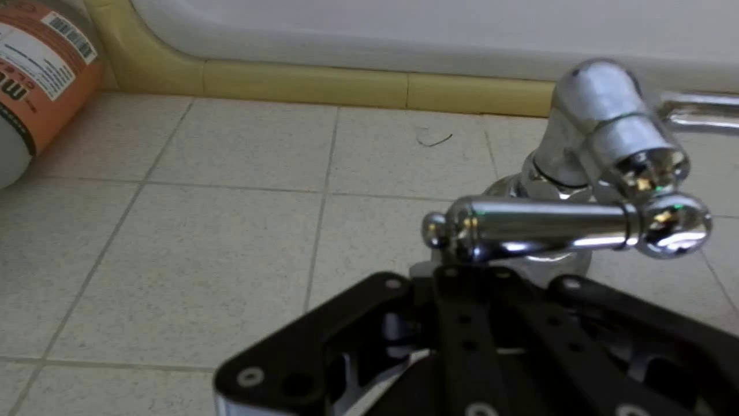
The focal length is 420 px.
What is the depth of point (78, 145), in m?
0.275
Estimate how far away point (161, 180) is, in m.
0.259
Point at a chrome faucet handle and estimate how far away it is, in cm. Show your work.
Position in the image: (491, 229)
Edges: (421, 230), (711, 225)
Apparent size = sqrt((711 - 421)**2 + (230 - 225)**2) = 290 px
Physical size ~ 8.3 cm
Distance from the camera = focal length * physical size / apparent size = 420 * 8.3 / 290 = 12.0 cm
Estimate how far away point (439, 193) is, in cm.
26.3
